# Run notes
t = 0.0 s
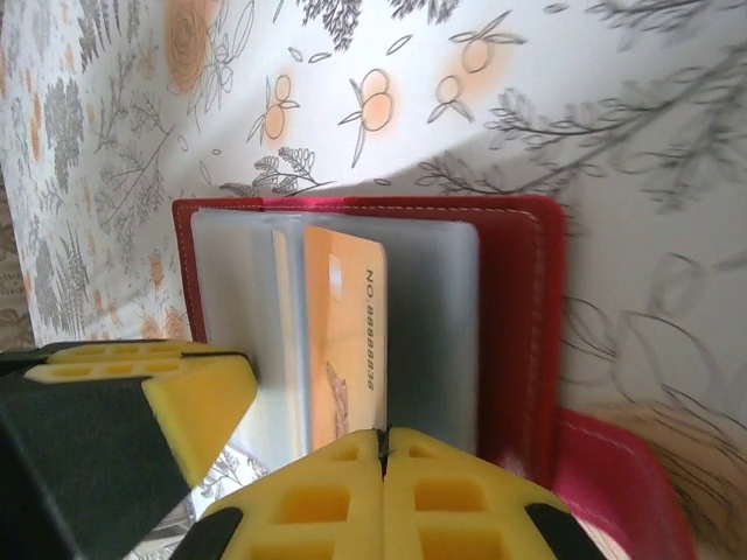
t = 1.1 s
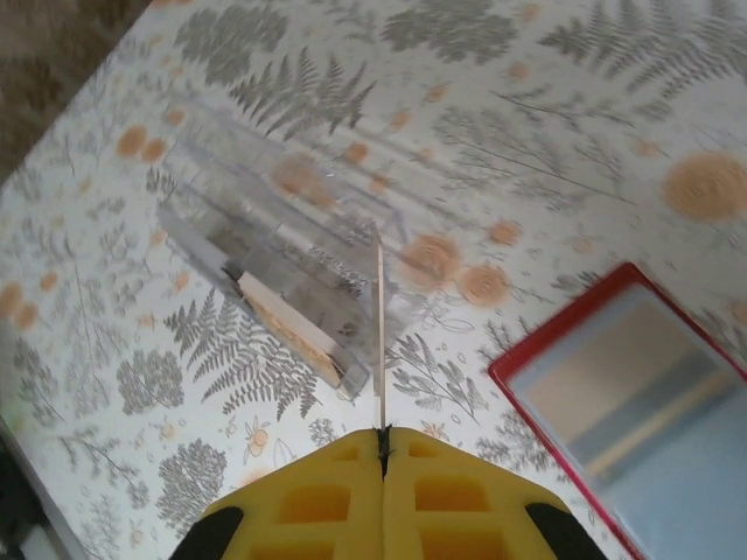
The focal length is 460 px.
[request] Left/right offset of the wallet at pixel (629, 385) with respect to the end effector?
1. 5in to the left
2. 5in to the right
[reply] 2
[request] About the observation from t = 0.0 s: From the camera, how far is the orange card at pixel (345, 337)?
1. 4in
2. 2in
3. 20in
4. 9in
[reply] 1
